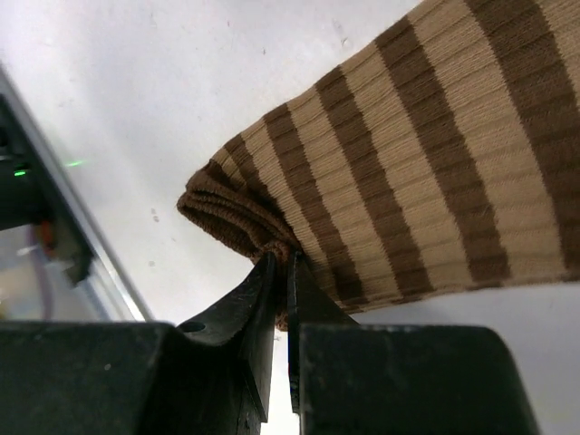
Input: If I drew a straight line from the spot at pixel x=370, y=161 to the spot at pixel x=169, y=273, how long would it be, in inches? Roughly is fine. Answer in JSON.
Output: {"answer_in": 7}
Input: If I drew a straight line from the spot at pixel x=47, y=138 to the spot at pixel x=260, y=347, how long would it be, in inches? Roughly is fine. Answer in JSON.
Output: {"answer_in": 13}
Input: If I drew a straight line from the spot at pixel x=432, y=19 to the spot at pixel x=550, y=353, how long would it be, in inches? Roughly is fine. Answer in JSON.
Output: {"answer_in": 4}
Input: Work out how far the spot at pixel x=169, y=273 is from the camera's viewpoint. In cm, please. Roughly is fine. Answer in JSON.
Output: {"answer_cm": 23}
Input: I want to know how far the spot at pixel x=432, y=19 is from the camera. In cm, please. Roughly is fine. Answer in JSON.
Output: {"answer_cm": 9}
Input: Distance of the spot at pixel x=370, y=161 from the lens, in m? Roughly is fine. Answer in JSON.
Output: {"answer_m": 0.12}
